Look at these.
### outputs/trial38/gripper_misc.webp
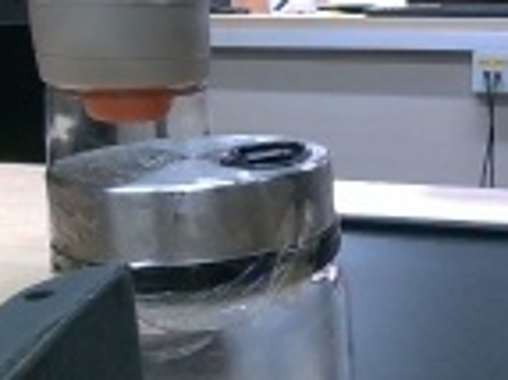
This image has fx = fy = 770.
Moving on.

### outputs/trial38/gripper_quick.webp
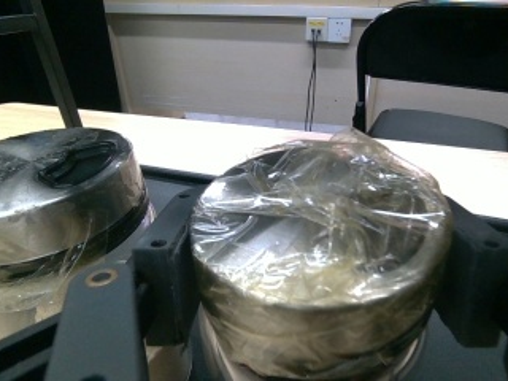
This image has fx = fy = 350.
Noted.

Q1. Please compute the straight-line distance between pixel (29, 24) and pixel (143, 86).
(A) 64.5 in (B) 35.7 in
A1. (A) 64.5 in

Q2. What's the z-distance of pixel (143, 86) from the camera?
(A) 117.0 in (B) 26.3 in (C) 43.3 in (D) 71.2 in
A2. (D) 71.2 in

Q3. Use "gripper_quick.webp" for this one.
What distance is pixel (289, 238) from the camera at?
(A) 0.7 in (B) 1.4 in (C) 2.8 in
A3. (C) 2.8 in

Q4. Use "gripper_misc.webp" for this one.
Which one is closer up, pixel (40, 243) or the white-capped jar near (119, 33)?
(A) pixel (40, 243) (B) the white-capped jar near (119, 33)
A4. (B) the white-capped jar near (119, 33)

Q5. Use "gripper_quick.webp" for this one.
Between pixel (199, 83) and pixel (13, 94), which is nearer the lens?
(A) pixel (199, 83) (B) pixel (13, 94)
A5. (B) pixel (13, 94)

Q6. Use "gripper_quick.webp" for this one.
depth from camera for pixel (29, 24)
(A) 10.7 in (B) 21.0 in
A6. (A) 10.7 in

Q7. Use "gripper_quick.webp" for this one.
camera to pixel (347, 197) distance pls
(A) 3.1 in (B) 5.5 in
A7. (A) 3.1 in

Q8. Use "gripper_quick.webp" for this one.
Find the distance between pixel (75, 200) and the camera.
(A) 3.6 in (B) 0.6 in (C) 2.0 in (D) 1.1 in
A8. (A) 3.6 in

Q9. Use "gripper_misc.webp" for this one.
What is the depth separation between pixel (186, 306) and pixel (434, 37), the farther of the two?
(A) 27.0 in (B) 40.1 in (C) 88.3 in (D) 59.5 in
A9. (D) 59.5 in

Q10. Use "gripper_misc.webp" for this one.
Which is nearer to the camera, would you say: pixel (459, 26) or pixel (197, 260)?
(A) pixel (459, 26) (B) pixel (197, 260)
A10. (B) pixel (197, 260)

